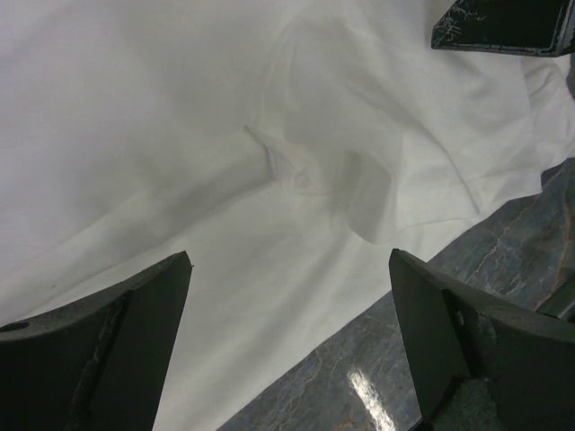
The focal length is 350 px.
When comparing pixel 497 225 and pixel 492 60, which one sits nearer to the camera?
pixel 492 60

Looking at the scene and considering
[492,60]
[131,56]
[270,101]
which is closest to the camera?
[131,56]

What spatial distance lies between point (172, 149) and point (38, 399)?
0.144 metres

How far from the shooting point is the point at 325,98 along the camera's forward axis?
202 millimetres

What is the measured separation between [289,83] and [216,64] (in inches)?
1.67

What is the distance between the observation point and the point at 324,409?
0.227 metres

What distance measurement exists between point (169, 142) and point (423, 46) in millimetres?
170

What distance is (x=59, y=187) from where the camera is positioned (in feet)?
0.559

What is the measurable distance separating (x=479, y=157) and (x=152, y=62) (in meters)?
0.218

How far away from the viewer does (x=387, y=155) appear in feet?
0.627

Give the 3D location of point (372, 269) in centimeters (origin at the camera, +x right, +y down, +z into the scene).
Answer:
(5.2, 3.5, 23.0)

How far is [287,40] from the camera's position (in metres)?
0.206

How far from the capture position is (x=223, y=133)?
197mm

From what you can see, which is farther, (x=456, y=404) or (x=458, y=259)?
(x=458, y=259)

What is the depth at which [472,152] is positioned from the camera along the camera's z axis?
245 millimetres

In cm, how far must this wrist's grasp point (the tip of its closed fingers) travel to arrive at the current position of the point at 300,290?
7.3

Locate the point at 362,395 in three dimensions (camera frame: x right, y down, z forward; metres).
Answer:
(0.047, 0.121, 0.236)

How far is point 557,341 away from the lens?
5.7cm

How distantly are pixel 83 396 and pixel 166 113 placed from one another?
14.8cm

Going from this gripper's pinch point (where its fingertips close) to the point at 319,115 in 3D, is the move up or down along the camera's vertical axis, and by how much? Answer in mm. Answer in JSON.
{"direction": "up", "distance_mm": 77}

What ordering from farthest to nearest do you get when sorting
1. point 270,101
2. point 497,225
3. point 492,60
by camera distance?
point 497,225 → point 492,60 → point 270,101

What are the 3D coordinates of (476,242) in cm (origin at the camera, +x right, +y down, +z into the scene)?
(14.0, 2.0, 26.6)

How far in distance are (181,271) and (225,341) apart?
8.2cm

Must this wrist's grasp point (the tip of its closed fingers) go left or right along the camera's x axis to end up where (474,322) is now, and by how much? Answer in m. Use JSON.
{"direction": "right", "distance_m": 0.043}

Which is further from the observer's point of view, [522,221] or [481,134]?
[522,221]

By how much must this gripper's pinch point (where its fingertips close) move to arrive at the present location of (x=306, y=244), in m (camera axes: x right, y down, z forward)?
(0.010, -0.001, 0.068)

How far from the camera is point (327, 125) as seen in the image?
20.3 cm
